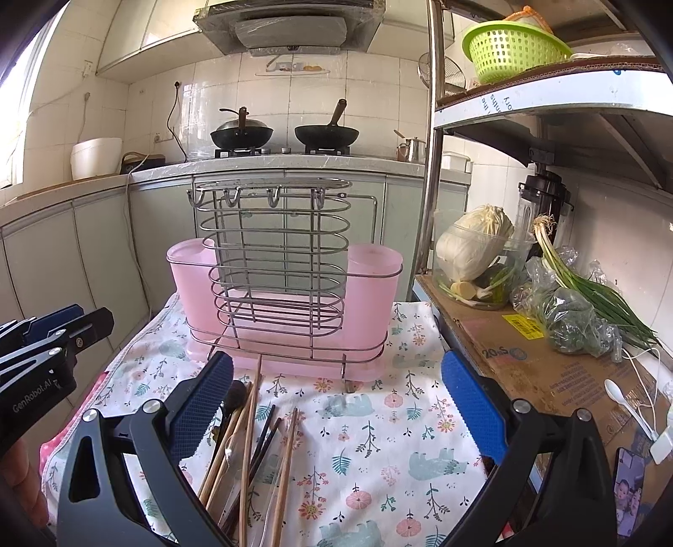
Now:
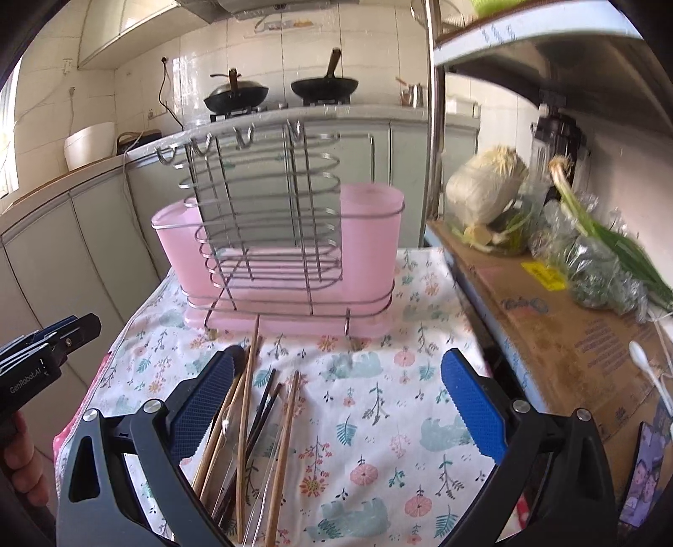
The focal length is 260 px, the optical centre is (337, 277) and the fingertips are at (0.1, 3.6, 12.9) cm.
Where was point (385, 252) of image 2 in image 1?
[383, 307]
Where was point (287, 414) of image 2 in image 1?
[287, 446]
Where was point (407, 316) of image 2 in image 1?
[396, 363]
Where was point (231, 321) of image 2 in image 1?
[234, 358]
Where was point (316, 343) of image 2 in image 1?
[313, 385]
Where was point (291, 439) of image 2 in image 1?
[291, 468]
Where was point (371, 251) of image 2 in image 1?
[371, 305]
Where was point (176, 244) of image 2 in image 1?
[188, 280]
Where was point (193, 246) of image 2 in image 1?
[205, 284]
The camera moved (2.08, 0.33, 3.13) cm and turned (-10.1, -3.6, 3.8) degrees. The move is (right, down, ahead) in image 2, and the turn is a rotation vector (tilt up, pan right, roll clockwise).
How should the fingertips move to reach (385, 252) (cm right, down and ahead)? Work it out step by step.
In image 1: (383, 307)
Lens distortion: small
With the camera's turn undone = (383, 307) rotated by (10.1, 3.6, -3.8) degrees = (400, 257)
Disparity in x = 400 − 385 = 15 px
Pixels from centre = 400 − 337 = 63 px
Depth = (focal length × move right − pixels from centre × move ahead) ÷ disparity = (260 × 2.08 − 63 × 3.13) ÷ 15 = (540.8 − 197.19) ÷ 15 = 343.61 ÷ 15 = 22.9 cm
Right of the camera = (x − centre x) × depth ÷ focal length = (385 − 337) × 22.9 ÷ 260 = 4.2 cm
Down from the camera = (y − centre y) × depth ÷ focal length = (252 − 277) × 22.9 ÷ 260 = -2.2 cm
From the fingertips = (right, down, depth) − fingertips = (4.2, -2.2, 22.9) − (0.1, 3.6, 12.9) = (4.1, -5.8, 10.0) cm
Between the fingers? no
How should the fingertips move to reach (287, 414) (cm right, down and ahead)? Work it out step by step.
In image 1: (287, 446)
Lens distortion: large, but it mostly cancels out here
With the camera's turn undone = (287, 446) rotated by (10.1, 3.6, -3.8) degrees = (316, 388)
Disparity in x = 316 − 287 = 29 px
Pixels from centre = 316 − 337 = -21 px
Depth = (focal length × move right − pixels from centre × move ahead) ÷ disparity = (260 × 2.08 − (-21) × 3.13) ÷ 29 = (540.8 − (-65.73)) ÷ 29 = 606.53 ÷ 29 = 20.9 cm
Right of the camera ≈ -4.6 cm
Down from the camera ≈ 12.4 cm
From the fingertips = (right, down, depth) − fingertips = (-4.6, 12.4, 20.9) − (0.1, 3.6, 12.9) = (-4.7, 8.8, 8.0) cm
Between the fingers? no
